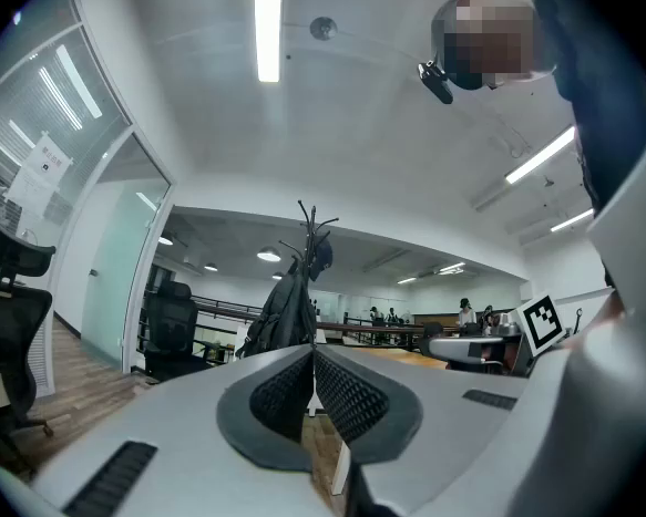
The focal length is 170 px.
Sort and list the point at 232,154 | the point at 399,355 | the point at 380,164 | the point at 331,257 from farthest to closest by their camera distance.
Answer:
the point at 380,164
the point at 232,154
the point at 399,355
the point at 331,257

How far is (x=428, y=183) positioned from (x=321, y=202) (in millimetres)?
2180

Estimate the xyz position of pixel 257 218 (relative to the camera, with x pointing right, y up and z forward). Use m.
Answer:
(-0.821, 0.509, 1.994)

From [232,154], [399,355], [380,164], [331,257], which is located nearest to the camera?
[331,257]

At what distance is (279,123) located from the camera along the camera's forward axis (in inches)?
80.03

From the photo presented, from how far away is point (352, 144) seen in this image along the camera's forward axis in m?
2.392

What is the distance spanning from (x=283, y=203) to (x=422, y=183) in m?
2.523

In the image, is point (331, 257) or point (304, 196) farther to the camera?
point (304, 196)

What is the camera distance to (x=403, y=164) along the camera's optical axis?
2.590m

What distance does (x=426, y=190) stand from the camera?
267.3 centimetres

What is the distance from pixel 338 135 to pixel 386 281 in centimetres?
498.2

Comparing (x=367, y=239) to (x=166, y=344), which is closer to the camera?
(x=166, y=344)

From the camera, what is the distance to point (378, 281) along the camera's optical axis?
5869 millimetres

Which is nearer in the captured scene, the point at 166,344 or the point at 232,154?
the point at 166,344

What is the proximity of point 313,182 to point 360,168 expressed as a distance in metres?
0.890

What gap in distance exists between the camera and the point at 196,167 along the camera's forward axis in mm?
1905

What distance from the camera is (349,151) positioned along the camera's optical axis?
8.206 ft

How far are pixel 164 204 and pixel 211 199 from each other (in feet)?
1.941

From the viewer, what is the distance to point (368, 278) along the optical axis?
19.229 ft

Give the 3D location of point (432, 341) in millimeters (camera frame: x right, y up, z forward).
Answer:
(156, -116, 199)

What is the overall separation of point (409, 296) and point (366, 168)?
202.90 inches

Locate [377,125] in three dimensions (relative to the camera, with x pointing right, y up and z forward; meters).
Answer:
(0.826, 1.984, 2.075)

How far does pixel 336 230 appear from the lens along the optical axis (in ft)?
7.127
